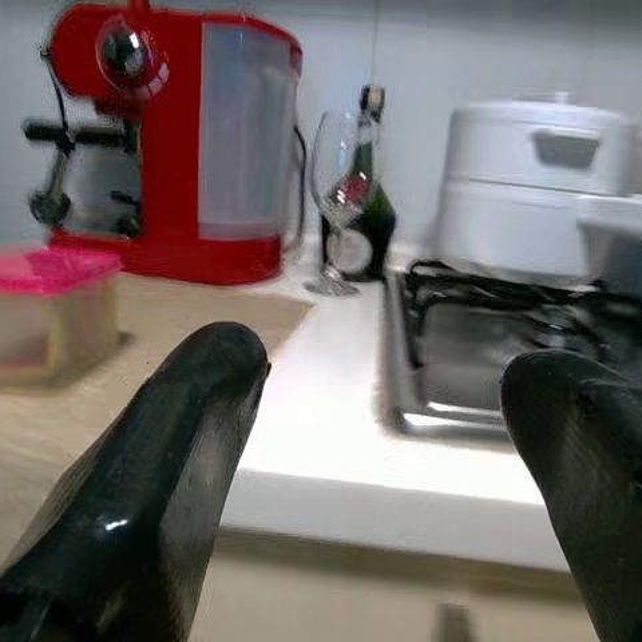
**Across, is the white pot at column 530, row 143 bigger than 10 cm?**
Nope

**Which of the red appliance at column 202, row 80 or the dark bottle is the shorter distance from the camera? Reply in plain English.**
The red appliance is nearer the lens.

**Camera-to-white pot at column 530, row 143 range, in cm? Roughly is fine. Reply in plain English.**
About 52 cm from the camera.

